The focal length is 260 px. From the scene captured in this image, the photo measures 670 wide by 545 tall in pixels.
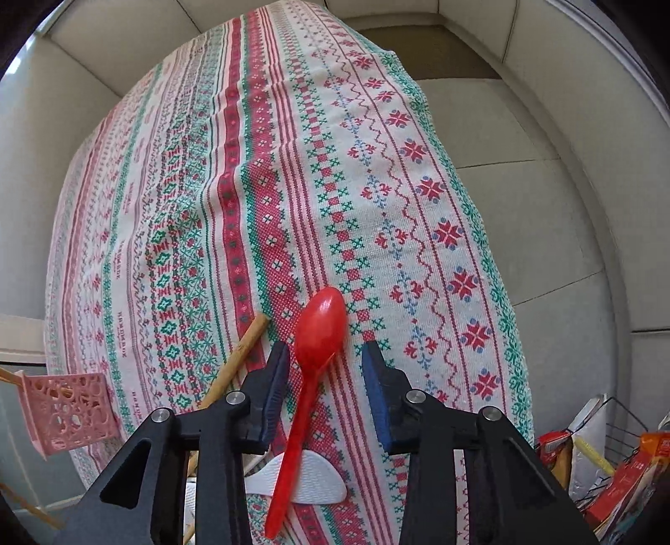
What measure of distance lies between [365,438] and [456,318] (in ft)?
0.270

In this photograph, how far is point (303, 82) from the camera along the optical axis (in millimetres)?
170

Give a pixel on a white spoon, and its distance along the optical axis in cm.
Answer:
(312,482), 12.2 cm

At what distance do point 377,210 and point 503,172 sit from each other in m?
0.499

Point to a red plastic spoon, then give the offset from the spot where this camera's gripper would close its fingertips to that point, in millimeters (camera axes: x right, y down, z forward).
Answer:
(312,365), offset (-9, 6, -1)

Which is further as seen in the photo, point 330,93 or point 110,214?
point 110,214

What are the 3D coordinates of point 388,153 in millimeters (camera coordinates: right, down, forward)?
(38, -80, 140)

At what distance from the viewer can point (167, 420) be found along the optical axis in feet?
0.205

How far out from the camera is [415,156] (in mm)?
137

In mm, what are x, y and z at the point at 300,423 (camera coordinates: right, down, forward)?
(-15, 79, 129)

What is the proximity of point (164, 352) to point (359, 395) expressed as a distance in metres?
0.141

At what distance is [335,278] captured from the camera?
0.140 metres

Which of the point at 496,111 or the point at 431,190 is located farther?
the point at 496,111

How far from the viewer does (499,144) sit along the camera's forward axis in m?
0.434

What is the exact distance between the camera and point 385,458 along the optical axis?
0.119 metres

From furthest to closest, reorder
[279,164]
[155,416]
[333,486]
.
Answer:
[279,164]
[333,486]
[155,416]

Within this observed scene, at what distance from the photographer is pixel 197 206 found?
0.527 feet

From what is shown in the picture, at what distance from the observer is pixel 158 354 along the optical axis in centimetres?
15.9

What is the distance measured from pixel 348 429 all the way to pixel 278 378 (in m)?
0.060
